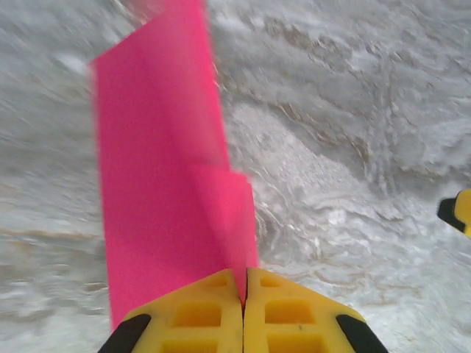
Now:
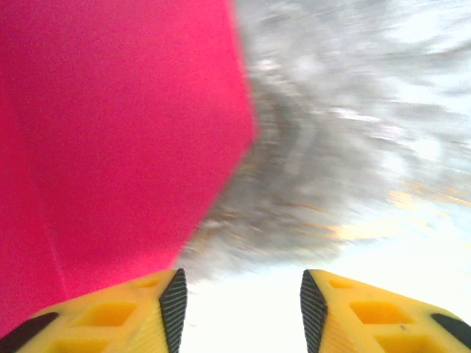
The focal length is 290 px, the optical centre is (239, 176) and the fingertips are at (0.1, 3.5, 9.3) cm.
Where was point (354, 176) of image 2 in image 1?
[293, 251]
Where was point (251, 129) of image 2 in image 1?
[257, 229]
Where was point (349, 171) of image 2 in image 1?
[292, 249]
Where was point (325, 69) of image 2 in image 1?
[284, 209]
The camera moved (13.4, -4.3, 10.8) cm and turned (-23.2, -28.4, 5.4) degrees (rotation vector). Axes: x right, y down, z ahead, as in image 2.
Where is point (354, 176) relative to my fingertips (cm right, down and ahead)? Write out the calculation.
In image 1: (293, 251)
Lens distortion: small
With the camera's turn undone = (293, 251) rotated by (23.2, 28.4, -5.4) degrees = (475, 118)
Disparity in x = 475 - 354 = 121 px
Pixels from centre = 475 - 239 = 236 px
Depth = (focal length * move right - pixels from centre * move ahead) / disparity = (290 * 13.4 - 236 * 10.8) / 121 = (3886 - 2548.8) / 121 = 1337.2 / 121 = 11.1 cm
Right of the camera = (x - centre x) * depth / focal length = (354 - 239) * 11.1 / 290 = 4.4 cm
Down from the camera = (y - centre y) * depth / focal length = (176 - 176) * 11.1 / 290 = 0.0 cm
Offset = (right, down, depth) - fingertips = (4.4, 0.0, 11.1) - (0.1, 3.5, 9.3) = (4.3, -3.5, 1.8) cm
Between the fingers? no
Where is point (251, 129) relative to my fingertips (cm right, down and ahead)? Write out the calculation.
In image 1: (257, 229)
Lens distortion: small
With the camera's turn undone = (257, 229) rotated by (23.2, 28.4, -5.4) degrees = (423, 96)
Disparity in x = 423 - 251 = 172 px
Pixels from centre = 423 - 239 = 184 px
Depth = (focal length * move right - pixels from centre * move ahead) / disparity = (290 * 13.4 - 184 * 10.8) / 172 = (3886 - 1987.2) / 172 = 1898.8 / 172 = 11.0 cm
Right of the camera = (x - centre x) * depth / focal length = (251 - 239) * 11.0 / 290 = 0.5 cm
Down from the camera = (y - centre y) * depth / focal length = (129 - 176) * 11.0 / 290 = -1.8 cm
Offset = (right, down, depth) - fingertips = (0.5, -1.8, 11.0) - (0.1, 3.5, 9.3) = (0.4, -5.3, 1.7) cm
Between the fingers? no
